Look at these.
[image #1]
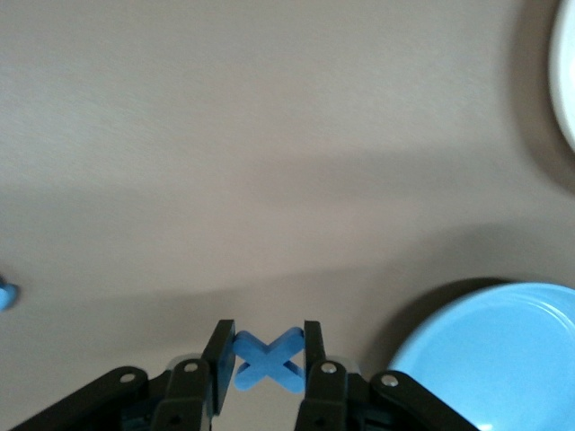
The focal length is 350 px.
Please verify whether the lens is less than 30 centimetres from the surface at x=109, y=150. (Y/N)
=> Y
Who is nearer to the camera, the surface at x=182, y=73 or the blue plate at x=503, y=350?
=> the surface at x=182, y=73
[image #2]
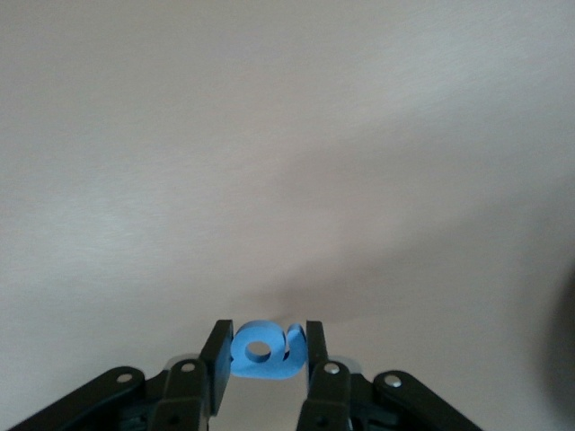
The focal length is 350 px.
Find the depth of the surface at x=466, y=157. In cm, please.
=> 18.7 centimetres
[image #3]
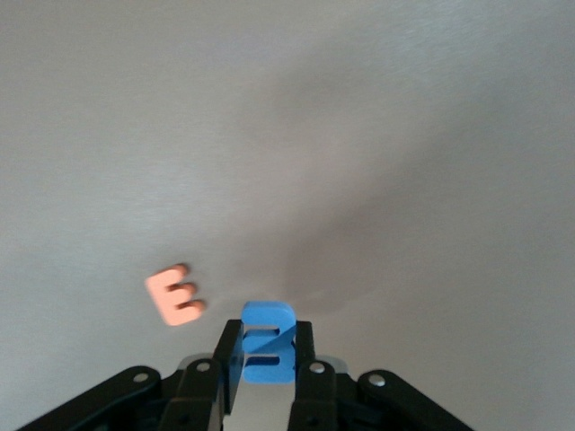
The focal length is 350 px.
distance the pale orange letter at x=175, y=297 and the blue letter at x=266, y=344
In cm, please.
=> 6.9 centimetres
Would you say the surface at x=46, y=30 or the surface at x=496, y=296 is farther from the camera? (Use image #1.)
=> the surface at x=496, y=296
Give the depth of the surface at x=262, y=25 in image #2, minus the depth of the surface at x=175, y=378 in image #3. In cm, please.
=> 6.4 centimetres
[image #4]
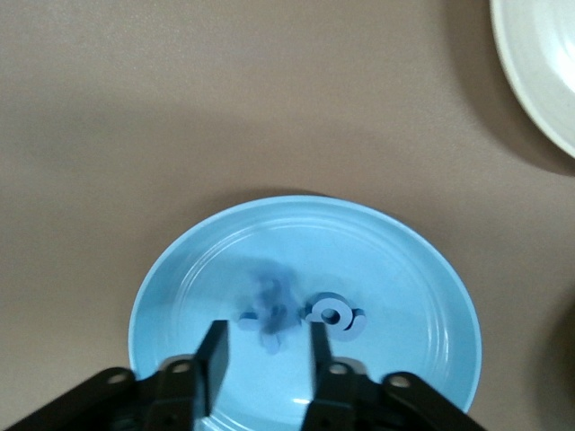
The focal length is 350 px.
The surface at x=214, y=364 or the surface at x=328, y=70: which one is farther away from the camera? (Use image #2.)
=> the surface at x=328, y=70
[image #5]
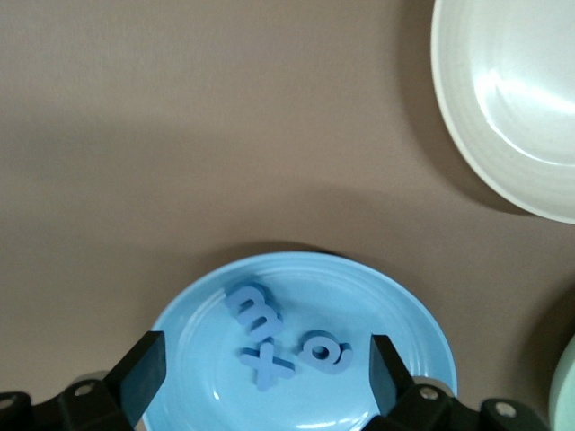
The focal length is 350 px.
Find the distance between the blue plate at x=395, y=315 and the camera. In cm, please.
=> 21.7 centimetres
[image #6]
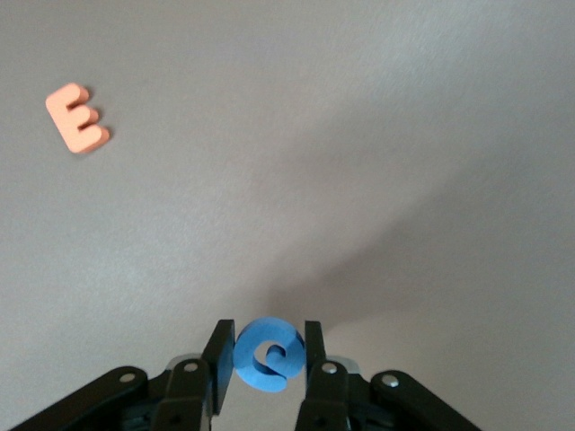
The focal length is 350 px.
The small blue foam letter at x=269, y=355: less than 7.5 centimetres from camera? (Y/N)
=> N
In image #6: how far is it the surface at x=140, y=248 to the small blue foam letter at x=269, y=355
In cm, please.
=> 9.3 centimetres
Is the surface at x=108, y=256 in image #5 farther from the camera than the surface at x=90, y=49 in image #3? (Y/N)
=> Y
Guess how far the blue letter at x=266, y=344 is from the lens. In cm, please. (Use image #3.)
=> 15.1 centimetres
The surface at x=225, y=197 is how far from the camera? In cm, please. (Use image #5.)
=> 21.1 centimetres
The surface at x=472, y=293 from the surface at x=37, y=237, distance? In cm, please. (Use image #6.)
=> 24.0 centimetres
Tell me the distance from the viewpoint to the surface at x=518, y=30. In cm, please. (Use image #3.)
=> 16.9 centimetres
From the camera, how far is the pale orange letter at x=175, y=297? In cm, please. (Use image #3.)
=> 19.3 centimetres
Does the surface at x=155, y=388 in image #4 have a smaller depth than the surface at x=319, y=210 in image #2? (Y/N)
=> Y
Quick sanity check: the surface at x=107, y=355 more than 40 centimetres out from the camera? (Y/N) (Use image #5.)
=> N
